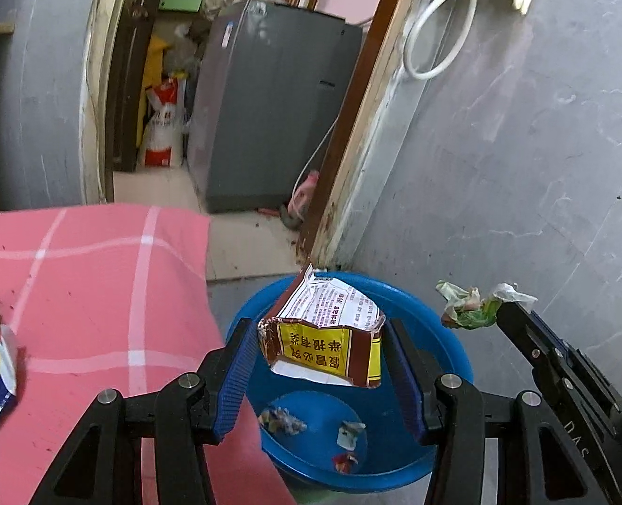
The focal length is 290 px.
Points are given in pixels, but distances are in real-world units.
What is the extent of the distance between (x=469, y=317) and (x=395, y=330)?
86 millimetres

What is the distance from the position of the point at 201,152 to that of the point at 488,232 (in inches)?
42.07

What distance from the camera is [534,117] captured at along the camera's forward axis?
1.421 ft

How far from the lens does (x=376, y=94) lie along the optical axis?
0.70 meters

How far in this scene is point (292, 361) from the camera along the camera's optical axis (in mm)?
113

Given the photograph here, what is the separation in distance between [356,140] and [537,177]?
50.4 centimetres

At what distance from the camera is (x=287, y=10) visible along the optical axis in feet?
2.34

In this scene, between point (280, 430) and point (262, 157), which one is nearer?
point (280, 430)

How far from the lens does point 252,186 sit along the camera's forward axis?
44.74 inches

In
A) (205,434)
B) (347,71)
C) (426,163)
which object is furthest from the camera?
(347,71)

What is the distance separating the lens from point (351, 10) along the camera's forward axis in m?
0.97

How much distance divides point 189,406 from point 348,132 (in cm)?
84.2

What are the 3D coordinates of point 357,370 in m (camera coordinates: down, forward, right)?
(0.046, 0.106, 0.018)

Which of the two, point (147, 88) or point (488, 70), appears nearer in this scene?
point (488, 70)

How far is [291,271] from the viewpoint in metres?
1.01

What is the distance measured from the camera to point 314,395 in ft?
1.61

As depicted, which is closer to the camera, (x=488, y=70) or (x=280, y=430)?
(x=280, y=430)

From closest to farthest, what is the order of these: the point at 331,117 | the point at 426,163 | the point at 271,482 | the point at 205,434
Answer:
the point at 205,434 → the point at 271,482 → the point at 426,163 → the point at 331,117

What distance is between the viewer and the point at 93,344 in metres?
0.12

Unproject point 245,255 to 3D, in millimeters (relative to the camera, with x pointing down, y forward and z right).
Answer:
(10, 1009, -234)

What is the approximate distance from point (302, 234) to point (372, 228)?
0.27 m

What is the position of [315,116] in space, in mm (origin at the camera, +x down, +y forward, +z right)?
(-535, 1050, 15)

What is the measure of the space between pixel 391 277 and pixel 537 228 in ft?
1.60
